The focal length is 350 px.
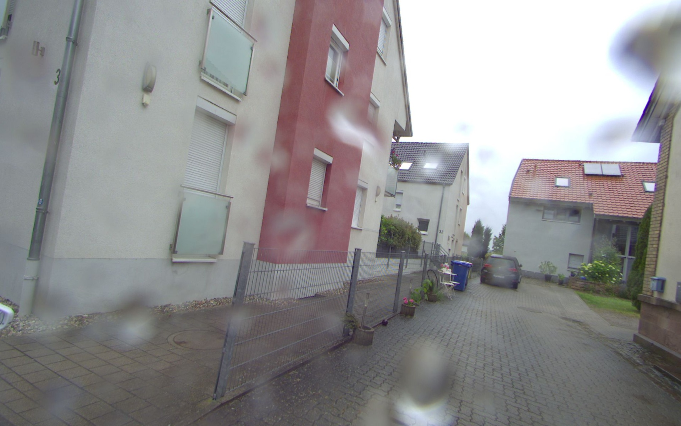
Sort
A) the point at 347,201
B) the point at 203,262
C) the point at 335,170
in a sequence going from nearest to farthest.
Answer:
1. the point at 203,262
2. the point at 335,170
3. the point at 347,201

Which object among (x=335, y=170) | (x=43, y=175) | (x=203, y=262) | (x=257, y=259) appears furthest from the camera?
(x=335, y=170)

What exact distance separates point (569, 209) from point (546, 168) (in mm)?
5449

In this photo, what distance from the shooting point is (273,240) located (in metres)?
7.20

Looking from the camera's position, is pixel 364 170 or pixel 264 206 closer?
pixel 264 206

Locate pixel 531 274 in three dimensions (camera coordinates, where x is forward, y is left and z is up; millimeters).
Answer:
(26322, -14276, -3738)

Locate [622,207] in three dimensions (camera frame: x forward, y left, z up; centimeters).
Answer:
(2336, -1871, 96)

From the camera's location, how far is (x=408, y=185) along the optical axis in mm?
26264

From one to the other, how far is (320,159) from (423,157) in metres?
22.2

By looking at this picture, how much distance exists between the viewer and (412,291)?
8658 millimetres

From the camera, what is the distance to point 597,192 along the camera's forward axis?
83.2ft

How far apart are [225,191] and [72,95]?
2.61 m

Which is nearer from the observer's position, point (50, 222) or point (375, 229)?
point (50, 222)

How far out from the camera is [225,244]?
643 cm

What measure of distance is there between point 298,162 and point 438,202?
63.8 feet

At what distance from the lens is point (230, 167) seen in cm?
643

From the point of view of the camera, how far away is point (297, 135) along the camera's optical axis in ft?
23.8

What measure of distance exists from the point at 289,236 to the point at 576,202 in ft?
81.5

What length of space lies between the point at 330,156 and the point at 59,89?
17.4 ft

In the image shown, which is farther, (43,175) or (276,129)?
(276,129)

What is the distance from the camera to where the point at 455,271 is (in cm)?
1334

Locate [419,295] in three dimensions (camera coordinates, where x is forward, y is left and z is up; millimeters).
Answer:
(8559, -1883, -1727)

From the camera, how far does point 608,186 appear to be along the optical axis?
25.9 meters
